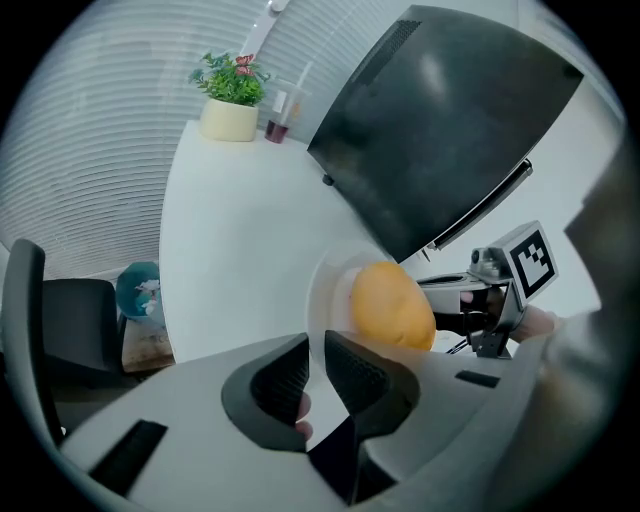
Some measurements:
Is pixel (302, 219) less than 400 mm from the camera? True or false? true
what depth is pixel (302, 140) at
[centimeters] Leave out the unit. 46
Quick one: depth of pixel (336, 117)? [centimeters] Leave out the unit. 25
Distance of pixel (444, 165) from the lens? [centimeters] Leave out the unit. 15
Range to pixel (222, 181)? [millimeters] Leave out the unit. 170
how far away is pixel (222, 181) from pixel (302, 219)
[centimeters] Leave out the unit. 12
